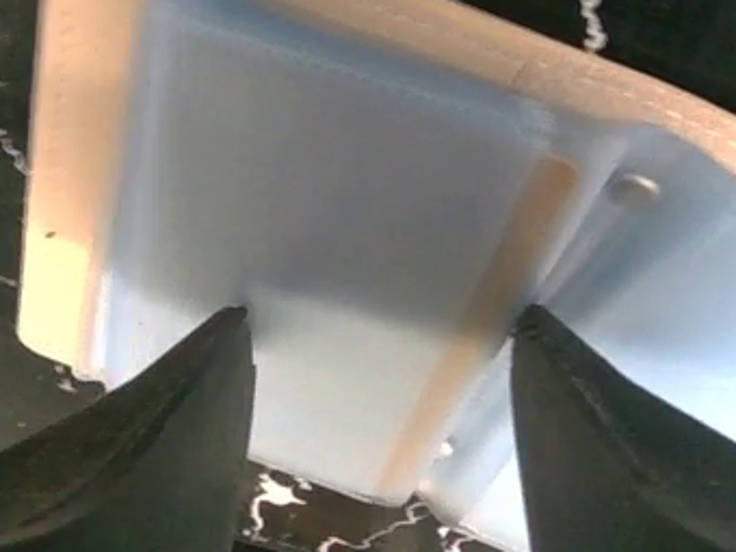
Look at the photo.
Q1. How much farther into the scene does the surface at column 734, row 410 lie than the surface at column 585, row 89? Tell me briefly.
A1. My estimate is 33 mm.

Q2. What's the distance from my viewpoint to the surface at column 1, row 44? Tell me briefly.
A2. I'd estimate 132 mm.

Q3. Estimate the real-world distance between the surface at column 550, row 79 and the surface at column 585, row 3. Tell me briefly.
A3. Roughly 10 mm.

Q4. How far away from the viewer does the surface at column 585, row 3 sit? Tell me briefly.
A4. It's 110 mm away.

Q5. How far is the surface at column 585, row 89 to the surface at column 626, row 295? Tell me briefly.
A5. Close to 36 mm.

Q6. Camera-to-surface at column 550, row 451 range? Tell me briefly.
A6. That's 112 mm.

